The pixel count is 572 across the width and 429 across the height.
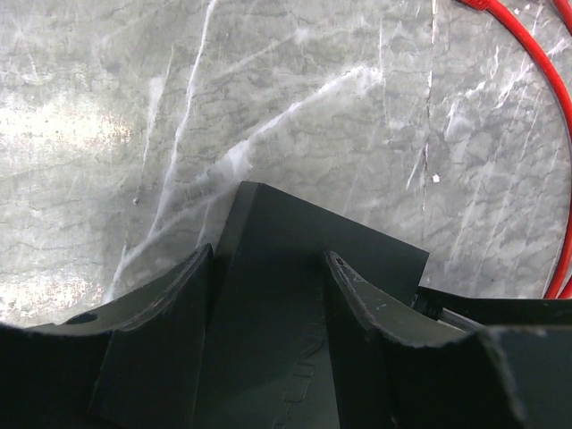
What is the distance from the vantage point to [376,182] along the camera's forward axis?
190 millimetres

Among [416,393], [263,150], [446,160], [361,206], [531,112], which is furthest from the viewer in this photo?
[531,112]

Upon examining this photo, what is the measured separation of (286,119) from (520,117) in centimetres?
17.0

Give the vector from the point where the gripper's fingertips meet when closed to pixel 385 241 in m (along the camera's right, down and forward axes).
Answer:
(0.053, -0.006, 0.013)

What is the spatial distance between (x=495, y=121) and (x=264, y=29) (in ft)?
0.52

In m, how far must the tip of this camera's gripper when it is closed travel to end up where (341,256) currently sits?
0.03

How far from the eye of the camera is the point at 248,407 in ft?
0.47

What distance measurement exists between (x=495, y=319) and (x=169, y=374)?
131mm

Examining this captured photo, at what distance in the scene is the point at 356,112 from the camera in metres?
0.18

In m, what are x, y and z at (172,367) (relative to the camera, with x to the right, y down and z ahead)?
(-0.029, 0.040, 0.091)

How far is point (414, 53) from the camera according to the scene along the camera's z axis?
0.625 ft

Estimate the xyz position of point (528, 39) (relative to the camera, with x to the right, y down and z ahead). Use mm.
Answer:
(156, -113, 221)

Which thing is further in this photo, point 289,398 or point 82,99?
point 289,398

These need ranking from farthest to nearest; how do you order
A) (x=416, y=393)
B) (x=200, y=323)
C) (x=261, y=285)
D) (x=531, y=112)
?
(x=531, y=112)
(x=261, y=285)
(x=200, y=323)
(x=416, y=393)

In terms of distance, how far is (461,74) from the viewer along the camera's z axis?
0.21 meters

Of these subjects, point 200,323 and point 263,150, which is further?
point 263,150

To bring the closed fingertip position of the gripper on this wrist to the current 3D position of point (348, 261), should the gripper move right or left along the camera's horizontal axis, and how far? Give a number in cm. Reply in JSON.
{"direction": "right", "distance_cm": 3.4}

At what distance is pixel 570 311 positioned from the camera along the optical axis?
0.383ft

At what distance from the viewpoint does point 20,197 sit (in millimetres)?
128

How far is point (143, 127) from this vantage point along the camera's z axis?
14.2 cm

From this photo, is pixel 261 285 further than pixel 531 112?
No

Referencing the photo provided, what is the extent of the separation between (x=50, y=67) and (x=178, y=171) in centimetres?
5.8

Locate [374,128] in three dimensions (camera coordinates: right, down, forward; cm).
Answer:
(4.7, -4.7, 18.5)

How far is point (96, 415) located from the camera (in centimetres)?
6.1

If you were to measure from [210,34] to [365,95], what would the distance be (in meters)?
0.08

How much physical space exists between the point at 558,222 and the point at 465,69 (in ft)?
0.47

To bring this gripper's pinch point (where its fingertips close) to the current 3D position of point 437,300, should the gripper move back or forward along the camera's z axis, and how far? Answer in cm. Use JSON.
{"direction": "forward", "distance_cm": 3.4}
